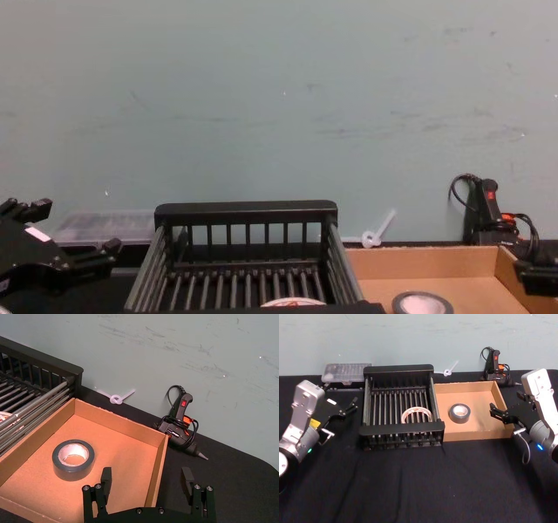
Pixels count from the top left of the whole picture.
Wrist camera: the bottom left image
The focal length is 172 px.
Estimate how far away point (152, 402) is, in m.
0.409
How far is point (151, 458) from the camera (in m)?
0.324
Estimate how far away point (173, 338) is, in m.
0.322
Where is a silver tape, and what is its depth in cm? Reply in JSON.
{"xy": [66, 471], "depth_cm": 23.1}
